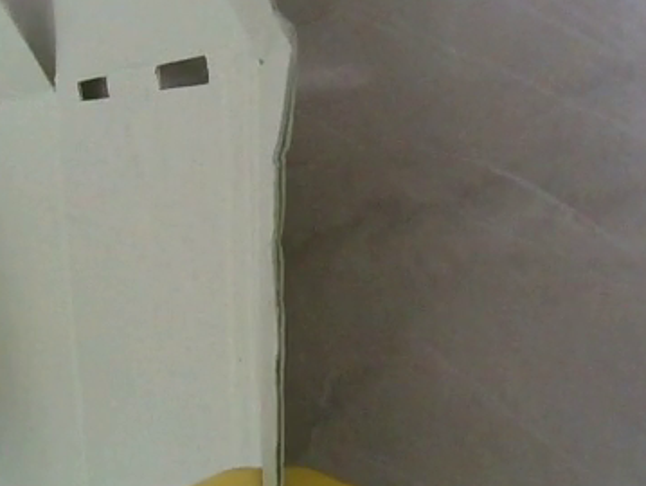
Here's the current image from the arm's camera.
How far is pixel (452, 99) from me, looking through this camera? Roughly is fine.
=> 5 inches
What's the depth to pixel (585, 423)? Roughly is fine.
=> 4 inches
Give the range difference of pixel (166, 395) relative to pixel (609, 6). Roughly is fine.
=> 3 inches
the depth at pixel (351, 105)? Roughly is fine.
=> 5 inches
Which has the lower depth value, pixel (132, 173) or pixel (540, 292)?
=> Pixel (540, 292)
